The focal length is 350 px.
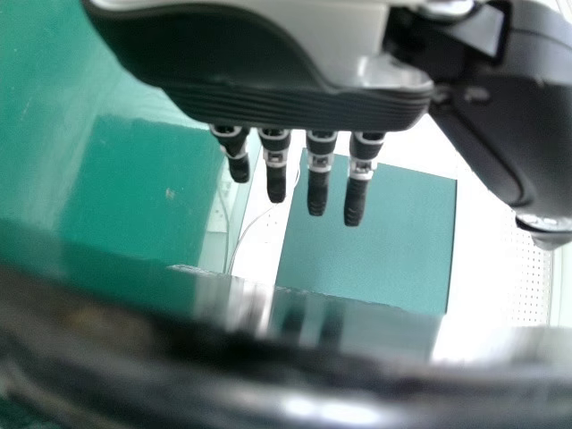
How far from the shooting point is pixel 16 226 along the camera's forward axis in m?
0.152

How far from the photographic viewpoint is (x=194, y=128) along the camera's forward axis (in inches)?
15.78
